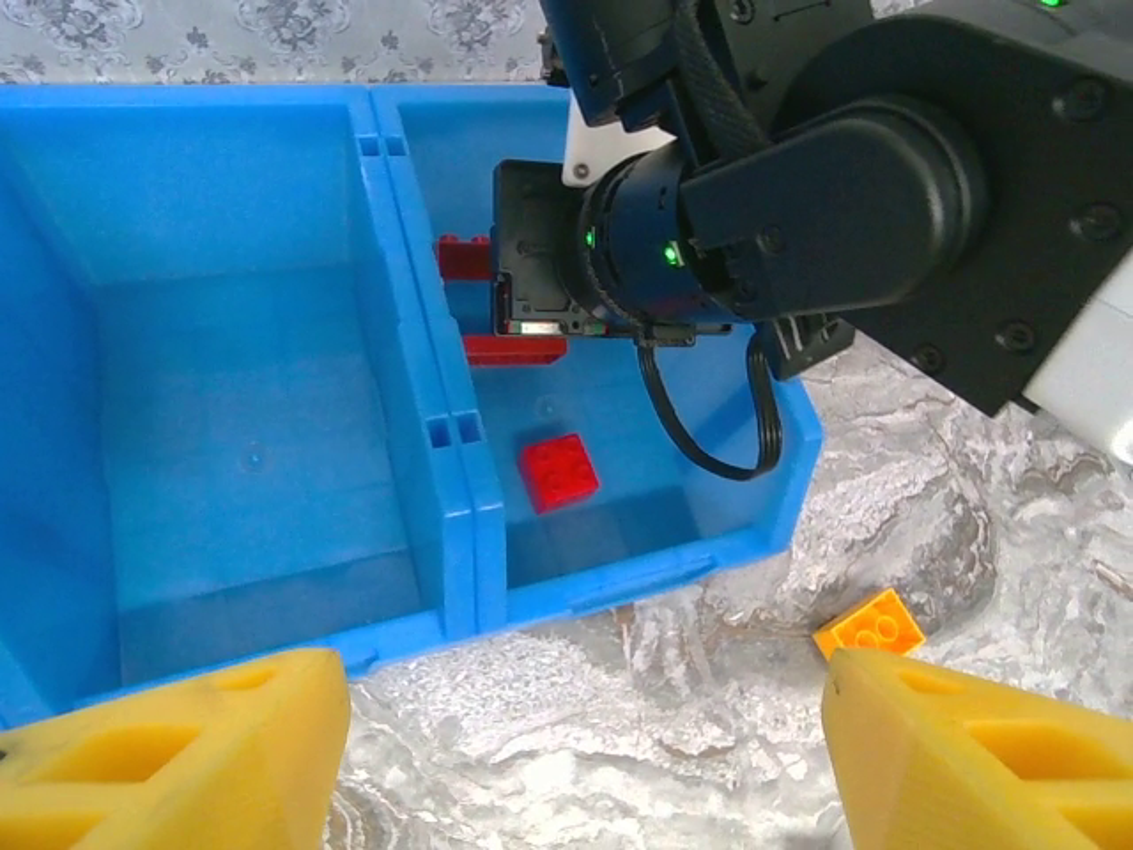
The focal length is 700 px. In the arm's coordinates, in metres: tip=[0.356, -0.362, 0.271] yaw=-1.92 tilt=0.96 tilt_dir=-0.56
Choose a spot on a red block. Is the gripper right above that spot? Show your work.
Red block: at (556, 468)
Where the gripper would land: (428, 757)
Error right in the image ≈ 0.049 m
Error up in the image ≈ 0.134 m
Image right, in the arm's axes = (cos(yaw), sin(yaw)) = (cos(-1.92), sin(-1.92)) = (-0.342, -0.940)
Image up, in the arm's axes = (-sin(yaw), cos(yaw)) = (0.940, -0.342)
Move = error right × image right + error up × image up = 0.049 × (-0.342, -0.940) + 0.134 × (0.940, -0.342) = (0.109, -0.092) m
Goal = tip + move = (0.356, -0.362) + (0.109, -0.092) = (0.465, -0.454) m
Length of the move = √(0.109² + (-0.092)²) = 0.143 m
Lined up (within 0.02 m)? 0.143 ≥ 0.02, so no
